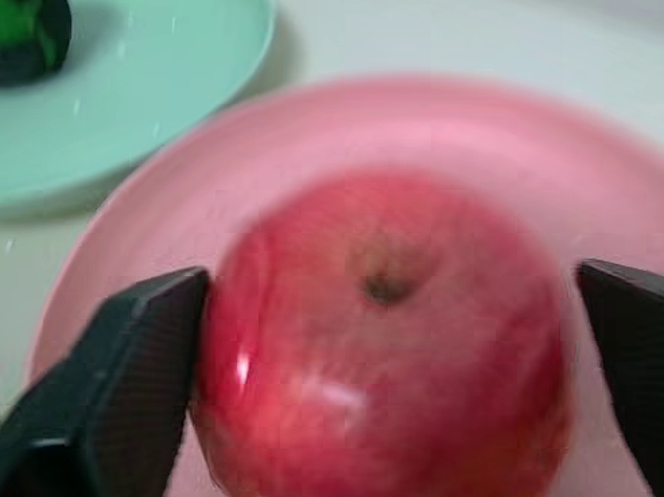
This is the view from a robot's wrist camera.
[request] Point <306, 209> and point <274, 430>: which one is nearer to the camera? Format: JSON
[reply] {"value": "point <274, 430>"}
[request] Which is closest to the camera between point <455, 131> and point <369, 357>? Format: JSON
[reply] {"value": "point <369, 357>"}
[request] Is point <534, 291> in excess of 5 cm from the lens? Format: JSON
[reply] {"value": true}
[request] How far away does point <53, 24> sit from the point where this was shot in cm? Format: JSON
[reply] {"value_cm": 22.7}
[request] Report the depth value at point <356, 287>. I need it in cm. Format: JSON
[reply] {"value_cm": 8.2}
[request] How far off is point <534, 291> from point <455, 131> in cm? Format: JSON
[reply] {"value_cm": 11.9}
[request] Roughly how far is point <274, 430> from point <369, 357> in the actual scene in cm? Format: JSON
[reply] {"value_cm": 1.7}
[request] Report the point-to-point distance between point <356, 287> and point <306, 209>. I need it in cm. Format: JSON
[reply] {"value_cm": 1.9}
